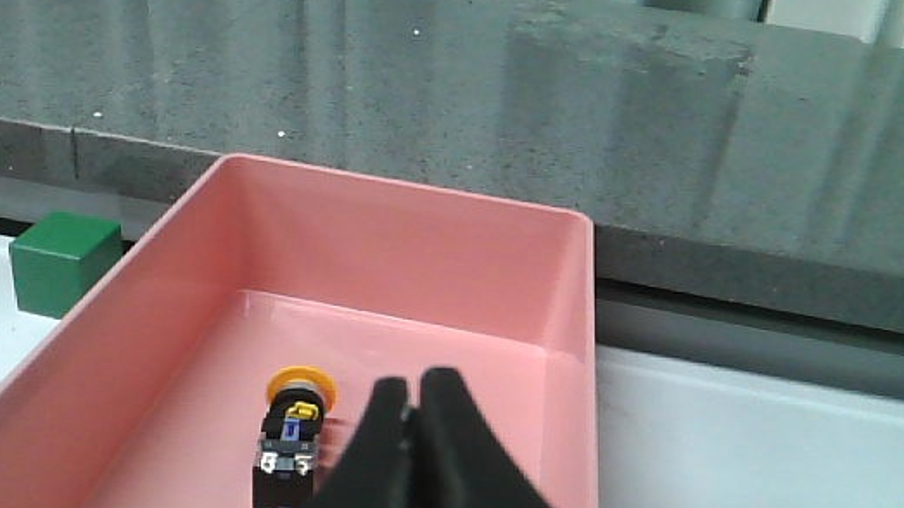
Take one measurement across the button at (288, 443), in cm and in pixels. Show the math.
Physical size ≈ 3.0 cm
Edge pixels: (260, 438), (319, 450)
Apparent size = √((319 - 260)² + (450 - 438)²) = 60 px
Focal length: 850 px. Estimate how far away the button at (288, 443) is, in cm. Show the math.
Distance = focal length × physical size / apparent size = 850 × 3.0 / 60 = 42.5 cm
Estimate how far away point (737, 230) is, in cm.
55.0
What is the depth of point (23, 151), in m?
0.587
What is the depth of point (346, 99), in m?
0.688
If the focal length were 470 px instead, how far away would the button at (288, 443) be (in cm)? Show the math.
Distance = focal length × physical size / apparent size = 470 × 3.0 / 60 = 23.5 cm
